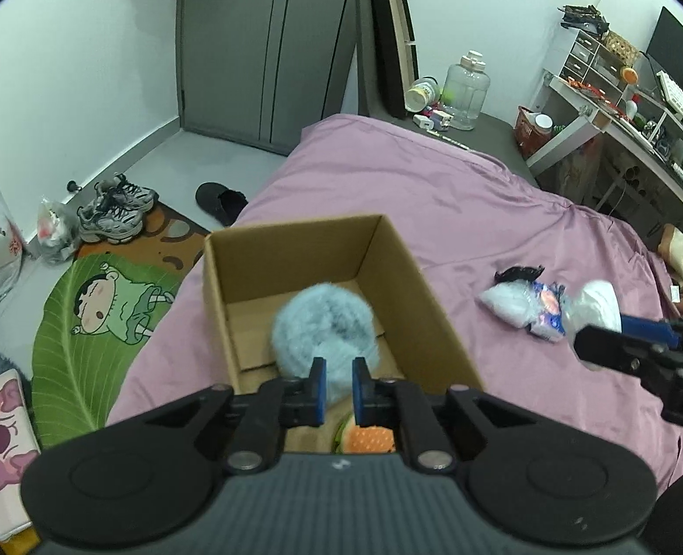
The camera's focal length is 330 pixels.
(1) Okay, point (424, 466) versus the cardboard box at (400, 258): which one's closer to the camera?
Solution: Point (424, 466) is nearer.
(2) Pick the nearer of point (304, 10) and the blue fluffy ball at (322, 333).
Solution: Should be the blue fluffy ball at (322, 333).
(3) Could you check if point (483, 258) is closer to the camera than 30 centimeters?
Solution: No.
